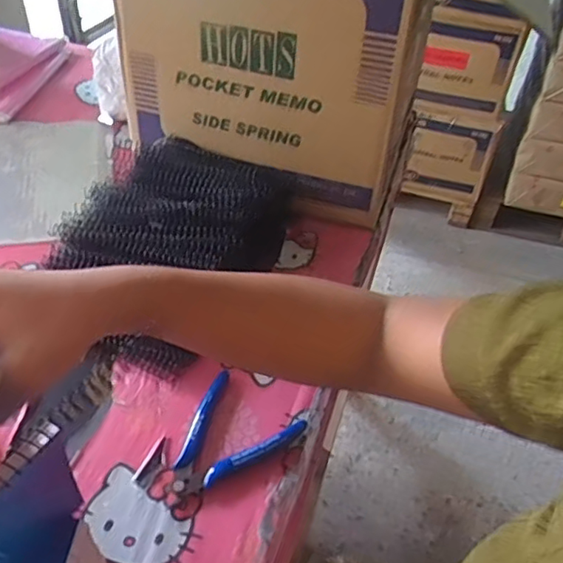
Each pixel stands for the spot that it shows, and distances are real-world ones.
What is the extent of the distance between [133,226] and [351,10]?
0.281 meters

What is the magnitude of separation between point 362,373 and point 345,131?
0.289 m

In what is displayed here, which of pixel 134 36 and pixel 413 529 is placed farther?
pixel 413 529

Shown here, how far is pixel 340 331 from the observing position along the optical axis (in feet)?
1.298

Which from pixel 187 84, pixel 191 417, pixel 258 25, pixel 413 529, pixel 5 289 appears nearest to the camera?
pixel 5 289

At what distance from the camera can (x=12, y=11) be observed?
2.157 metres

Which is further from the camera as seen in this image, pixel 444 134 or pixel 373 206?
pixel 444 134

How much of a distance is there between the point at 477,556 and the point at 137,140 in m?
0.557

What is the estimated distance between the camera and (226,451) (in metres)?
0.464

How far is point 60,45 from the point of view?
99.4 centimetres

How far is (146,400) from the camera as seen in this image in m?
0.497

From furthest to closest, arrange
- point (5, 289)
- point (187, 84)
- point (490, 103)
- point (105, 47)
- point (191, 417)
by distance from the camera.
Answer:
point (490, 103) > point (105, 47) > point (187, 84) > point (191, 417) > point (5, 289)

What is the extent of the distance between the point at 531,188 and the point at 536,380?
1.802 metres

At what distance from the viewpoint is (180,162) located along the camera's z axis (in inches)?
25.01

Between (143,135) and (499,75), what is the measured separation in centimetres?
140.9

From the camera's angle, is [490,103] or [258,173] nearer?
[258,173]

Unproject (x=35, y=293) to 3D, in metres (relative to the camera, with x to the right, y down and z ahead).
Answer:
(-0.127, 0.006, 0.304)

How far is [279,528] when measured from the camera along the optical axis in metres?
0.423

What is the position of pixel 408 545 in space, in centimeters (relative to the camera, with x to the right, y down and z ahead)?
(27.5, 57.4, 128.2)

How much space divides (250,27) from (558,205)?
1.662 metres

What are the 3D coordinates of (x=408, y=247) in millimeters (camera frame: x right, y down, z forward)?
(431, -114, 2006)

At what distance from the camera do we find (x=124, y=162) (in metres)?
0.643

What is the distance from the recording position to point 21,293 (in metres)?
0.303
